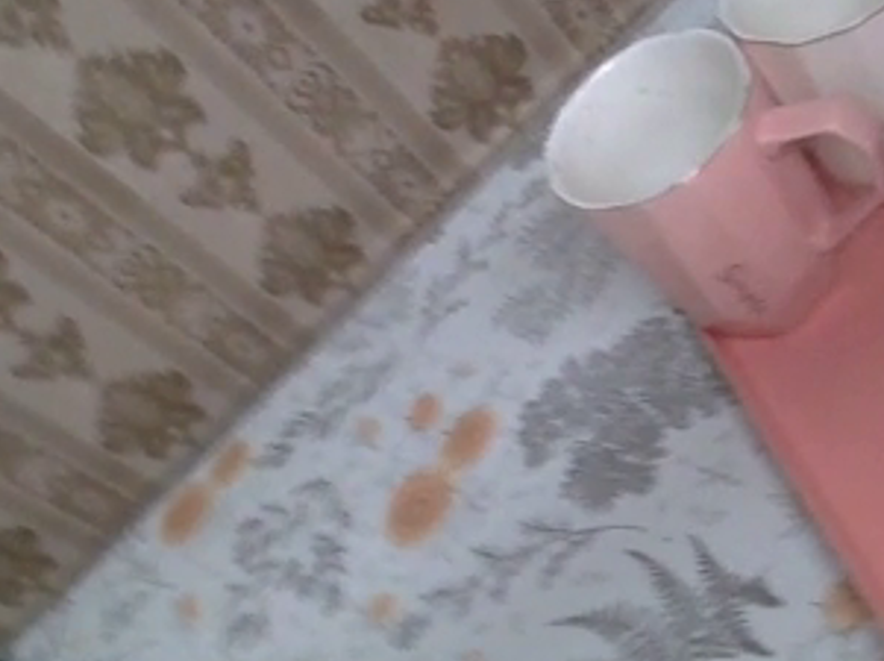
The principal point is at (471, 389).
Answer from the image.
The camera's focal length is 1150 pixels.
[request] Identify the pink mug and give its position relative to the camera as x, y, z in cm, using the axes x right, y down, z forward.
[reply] 8.4, -5.3, 40.8
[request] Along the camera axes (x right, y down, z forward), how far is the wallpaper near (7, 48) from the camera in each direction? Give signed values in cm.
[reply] -22.8, -16.7, 55.9
